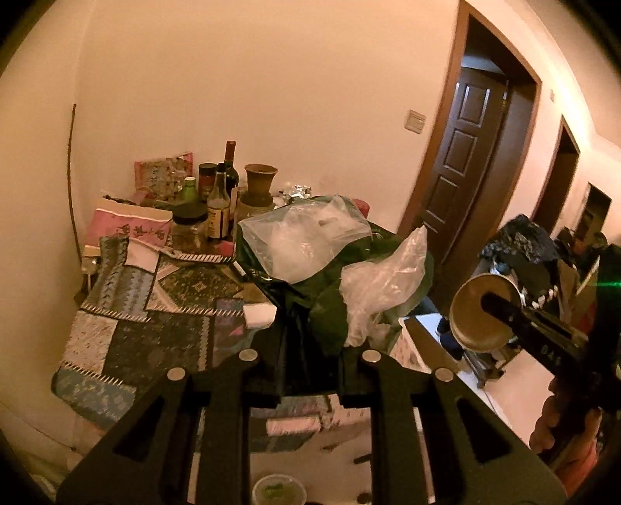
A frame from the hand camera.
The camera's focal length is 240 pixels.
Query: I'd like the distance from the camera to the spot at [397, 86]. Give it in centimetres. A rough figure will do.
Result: 71 centimetres
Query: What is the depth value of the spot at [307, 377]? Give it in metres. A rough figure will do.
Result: 0.09 metres
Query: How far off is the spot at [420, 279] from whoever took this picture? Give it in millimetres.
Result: 108 millimetres
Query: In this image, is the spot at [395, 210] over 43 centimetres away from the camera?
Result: yes
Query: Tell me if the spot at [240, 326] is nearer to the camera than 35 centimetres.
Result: no
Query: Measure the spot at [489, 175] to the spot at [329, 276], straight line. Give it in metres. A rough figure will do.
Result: 1.76 metres
